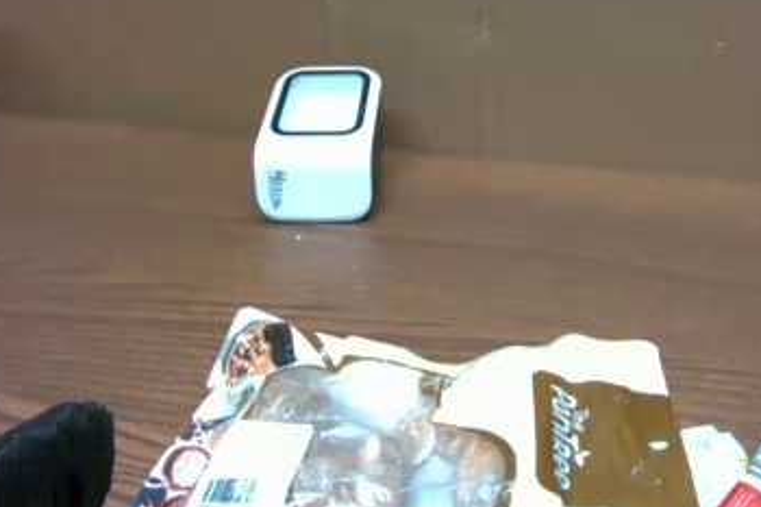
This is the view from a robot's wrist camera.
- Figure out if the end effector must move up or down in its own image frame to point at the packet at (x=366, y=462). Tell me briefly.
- The gripper should go down.
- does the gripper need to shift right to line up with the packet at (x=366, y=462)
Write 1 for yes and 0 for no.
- 0
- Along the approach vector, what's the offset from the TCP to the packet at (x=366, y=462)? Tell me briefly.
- I'd say 14.7 cm.
